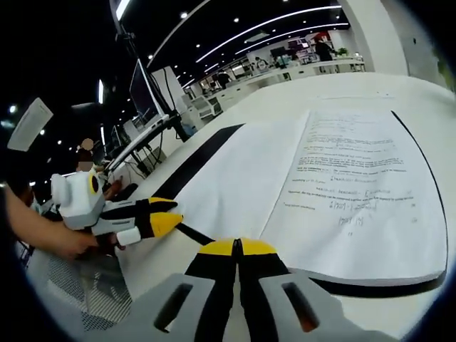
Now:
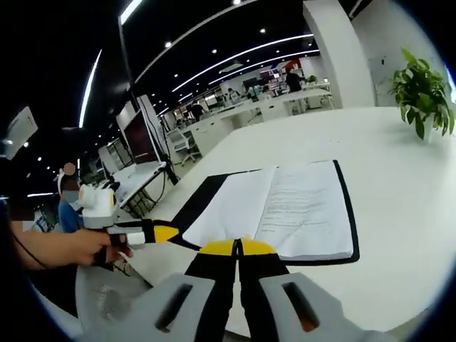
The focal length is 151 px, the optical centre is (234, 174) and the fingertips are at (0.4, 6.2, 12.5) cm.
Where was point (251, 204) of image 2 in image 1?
[271, 155]
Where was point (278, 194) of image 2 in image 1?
[315, 141]
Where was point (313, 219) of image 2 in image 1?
[384, 189]
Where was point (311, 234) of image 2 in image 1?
[389, 222]
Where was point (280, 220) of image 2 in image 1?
[323, 186]
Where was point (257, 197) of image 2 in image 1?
[282, 148]
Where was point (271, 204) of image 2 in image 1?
[304, 155]
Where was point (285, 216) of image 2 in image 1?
[332, 178]
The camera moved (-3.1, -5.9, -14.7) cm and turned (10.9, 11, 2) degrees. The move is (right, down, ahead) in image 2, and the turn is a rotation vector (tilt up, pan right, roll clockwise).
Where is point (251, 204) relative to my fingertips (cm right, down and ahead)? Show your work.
In image 1: (271, 155)
Lens distortion: small
With the camera's turn undone = (271, 155) rotated by (-10.9, -11, -2) degrees = (241, 183)
Disparity in y = 183 - 204 = -21 px
Pixels from centre = 183 - 174 = 9 px
Depth = (focal length * move down - pixels from centre * move ahead) / disparity = (151 * (-5.9) - 9 * (-14.7)) / (-21) = (-890.9 - (-132.3)) / (-21) = -758.6 / (-21) = 36.1 cm
Right of the camera ~ 4.3 cm
Down from the camera ~ 7.2 cm
Offset = (right, down, depth) - fingertips = (4.3, 7.2, 36.1) - (0.4, 6.2, 12.5) = (3.9, 1.0, 23.6) cm
Between the fingers? no
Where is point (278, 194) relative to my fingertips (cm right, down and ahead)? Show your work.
In image 1: (315, 141)
Lens distortion: too large to triangulate
Depth ~ 35.5 cm
Right of the camera ~ 10.7 cm
Down from the camera ~ 4.7 cm
Offset = (right, down, depth) - fingertips = (10.7, 4.7, 35.5) - (0.4, 6.2, 12.5) = (10.3, -1.5, 23.0) cm
Between the fingers? no
